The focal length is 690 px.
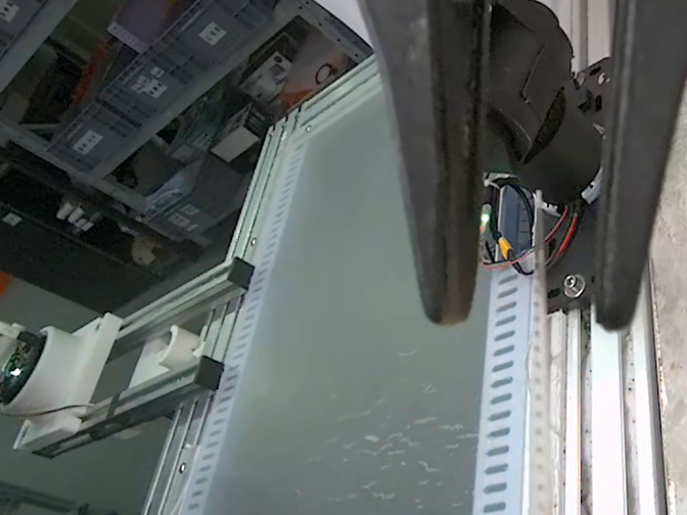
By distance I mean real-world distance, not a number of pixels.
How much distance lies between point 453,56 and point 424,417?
17.40 inches

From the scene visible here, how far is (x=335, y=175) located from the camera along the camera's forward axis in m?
0.80

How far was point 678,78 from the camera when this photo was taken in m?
0.08

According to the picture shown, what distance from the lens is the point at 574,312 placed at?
438mm

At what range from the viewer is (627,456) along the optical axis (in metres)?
0.36

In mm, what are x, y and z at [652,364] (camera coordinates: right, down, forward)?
(181, 60, 376)

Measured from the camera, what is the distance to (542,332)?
1.463 feet

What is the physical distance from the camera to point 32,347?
1.02 metres

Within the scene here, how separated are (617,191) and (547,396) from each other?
36.2cm

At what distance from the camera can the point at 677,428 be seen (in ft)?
1.14

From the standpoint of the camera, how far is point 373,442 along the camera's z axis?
1.780 feet

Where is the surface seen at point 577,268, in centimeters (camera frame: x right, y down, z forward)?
(15.6, 0.8, 43.8)

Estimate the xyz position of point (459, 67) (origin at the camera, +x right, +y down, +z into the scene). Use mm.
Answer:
(16, -24, 91)

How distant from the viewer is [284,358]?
705 mm
